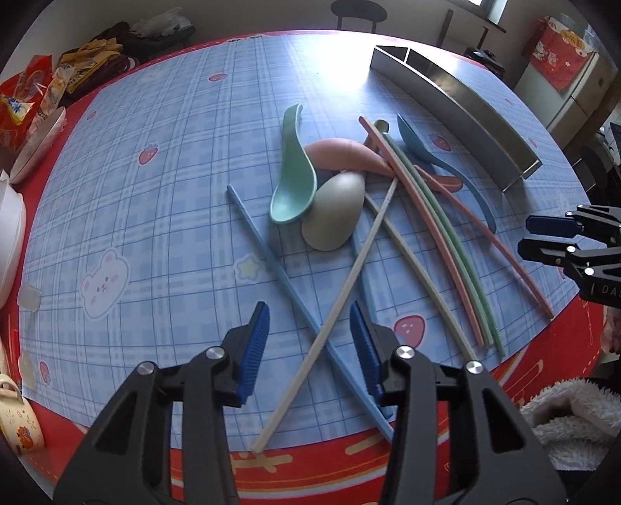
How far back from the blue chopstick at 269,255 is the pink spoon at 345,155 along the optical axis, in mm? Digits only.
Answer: 26
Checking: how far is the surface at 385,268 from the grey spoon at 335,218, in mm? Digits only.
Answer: 51
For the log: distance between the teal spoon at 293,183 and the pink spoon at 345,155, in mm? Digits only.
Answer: 52
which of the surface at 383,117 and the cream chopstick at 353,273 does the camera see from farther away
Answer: surface at 383,117
